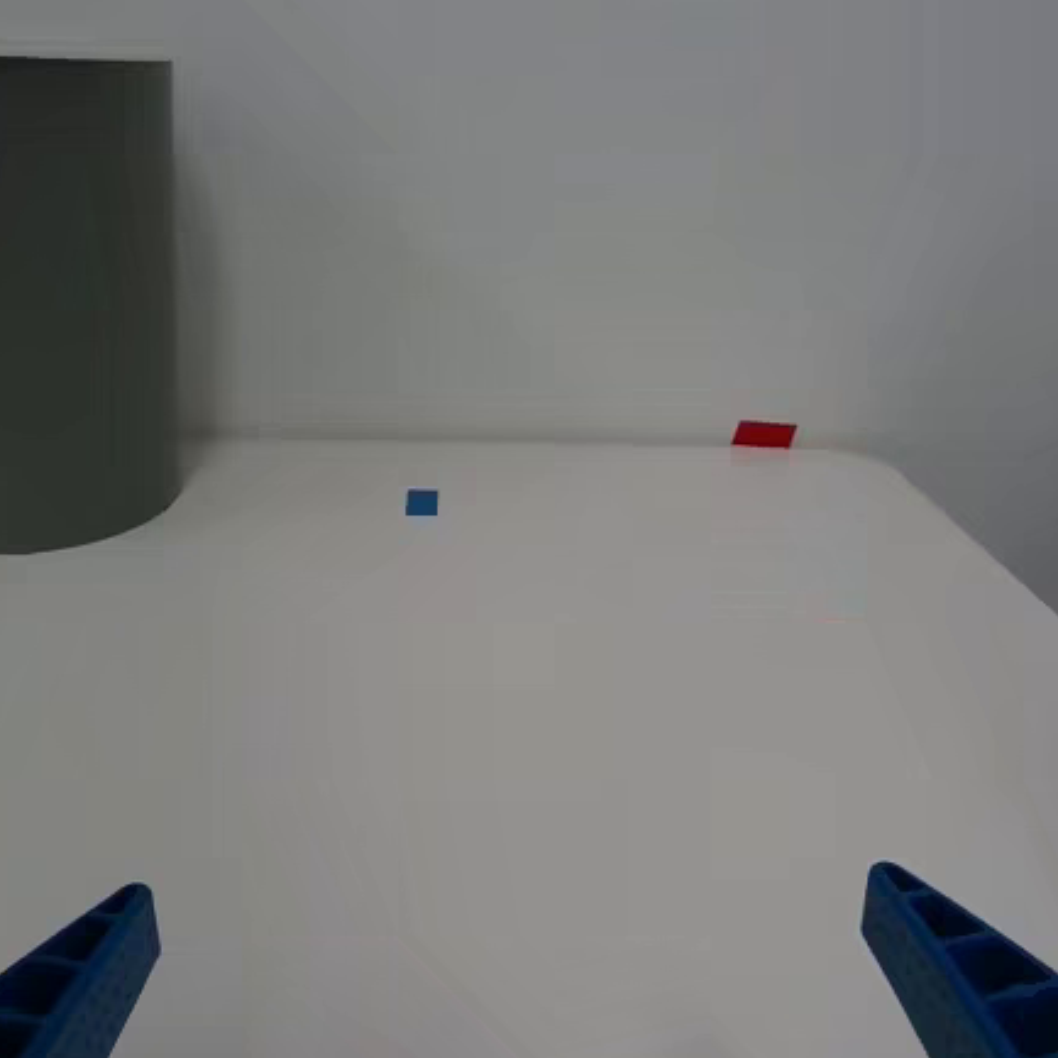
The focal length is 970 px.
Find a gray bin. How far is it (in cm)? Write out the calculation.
Location: (47, 309)
Endpoints: (54, 59), (54, 548)
Apparent span = 548 - 59 = 489 px
Physical span ≈ 22.7 cm
Depth = focal length · physical span / apparent span = 970 · 22.7 / 489 = 45.0 cm
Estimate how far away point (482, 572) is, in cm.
50.9
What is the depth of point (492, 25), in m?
0.544
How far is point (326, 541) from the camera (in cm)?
53.1
